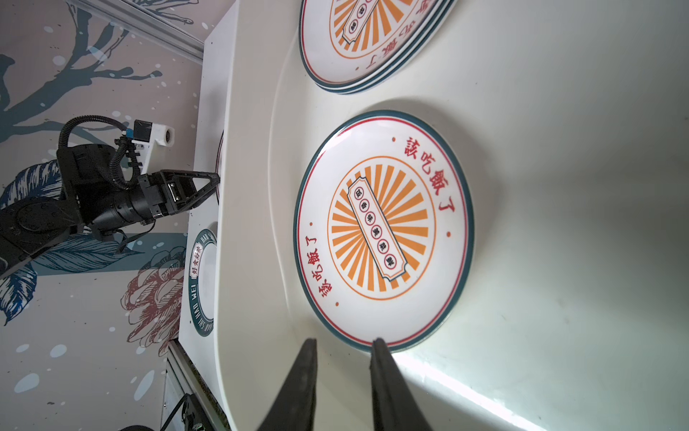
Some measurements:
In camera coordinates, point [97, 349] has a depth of 551 mm.
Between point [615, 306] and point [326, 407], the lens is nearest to point [615, 306].
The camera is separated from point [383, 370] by 76 mm.
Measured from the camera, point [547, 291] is 129 mm away.
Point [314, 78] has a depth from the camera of 235 mm.
